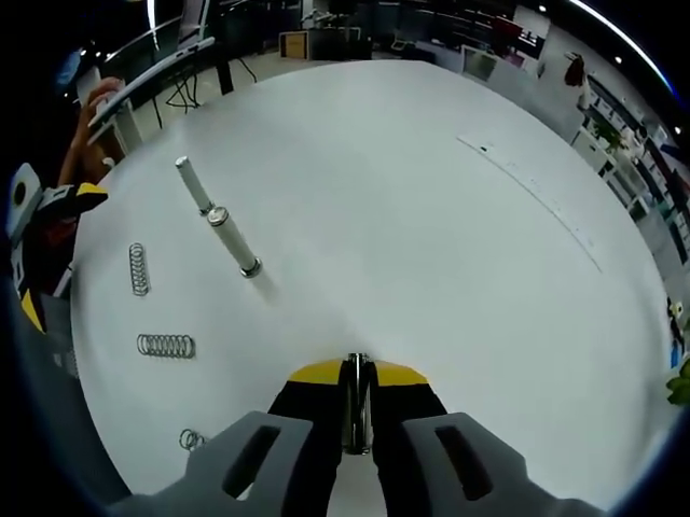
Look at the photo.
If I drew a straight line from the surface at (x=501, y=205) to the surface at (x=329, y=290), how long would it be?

20.0cm or so.

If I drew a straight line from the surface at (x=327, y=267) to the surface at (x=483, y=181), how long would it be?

20.3cm or so.

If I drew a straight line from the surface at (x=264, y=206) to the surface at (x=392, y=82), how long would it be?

44.0cm or so.

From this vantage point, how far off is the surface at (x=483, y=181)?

That's 21.9cm.

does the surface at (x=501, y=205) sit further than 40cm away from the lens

No.

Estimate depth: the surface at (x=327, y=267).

It's 15.5cm away.

